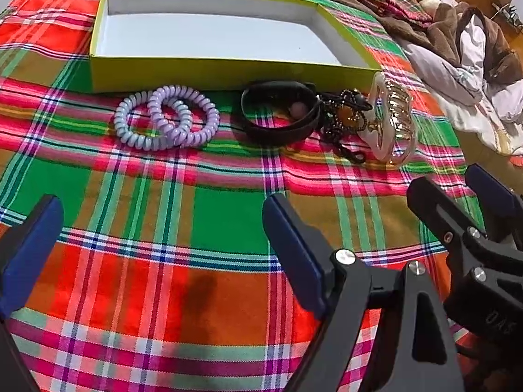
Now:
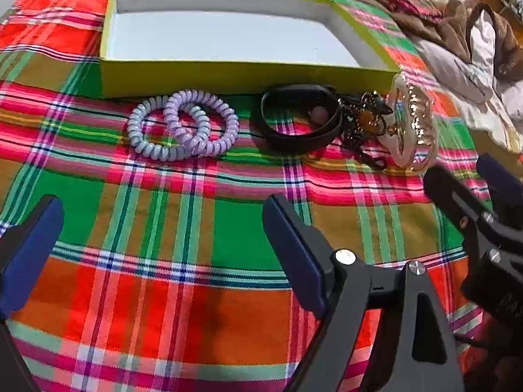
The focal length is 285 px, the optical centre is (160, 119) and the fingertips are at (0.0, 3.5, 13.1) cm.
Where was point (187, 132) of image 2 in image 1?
[169, 124]
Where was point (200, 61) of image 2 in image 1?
[184, 58]
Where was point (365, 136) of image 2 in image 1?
[344, 131]
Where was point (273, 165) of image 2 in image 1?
[253, 156]
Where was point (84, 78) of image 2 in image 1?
[74, 75]
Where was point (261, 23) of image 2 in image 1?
[248, 25]
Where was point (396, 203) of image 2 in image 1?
[376, 194]
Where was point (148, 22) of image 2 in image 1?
[138, 23]
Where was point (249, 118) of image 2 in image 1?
[230, 112]
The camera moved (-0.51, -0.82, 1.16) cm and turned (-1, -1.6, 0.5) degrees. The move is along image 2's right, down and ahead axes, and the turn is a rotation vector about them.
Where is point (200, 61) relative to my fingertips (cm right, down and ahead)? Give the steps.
Same point in image 1: (184, 58)
Lens distortion: small
Without the rotation = (184, 58) rotated by (1, 1.6, -0.5) degrees = (192, 52)
Shift in y = 52 - 61 = -9 px, too small to triangulate
Estimated depth ≈ 18.2 cm
Right of the camera = (x - centre x) * depth / focal length = (200 - 160) * 18.2 / 285 = 2.6 cm
Down from the camera = (y - centre y) * depth / focal length = (61 - 119) * 18.2 / 285 = -3.7 cm
Offset = (right, down, depth) - fingertips = (2.6, -3.7, 18.2) - (0.0, 3.5, 13.1) = (2.6, -7.2, 5.1) cm
Between the fingers? no
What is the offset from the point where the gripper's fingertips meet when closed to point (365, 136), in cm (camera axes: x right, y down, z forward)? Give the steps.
Same point in image 1: (344, 131)
Lens distortion: too large to triangulate
Estimated depth ≈ 17.6 cm
Right of the camera ≈ 15.6 cm
Down from the camera ≈ 1.3 cm
Offset = (right, down, depth) - fingertips = (15.6, 1.3, 17.6) - (0.0, 3.5, 13.1) = (15.6, -2.2, 4.5) cm
Between the fingers? no
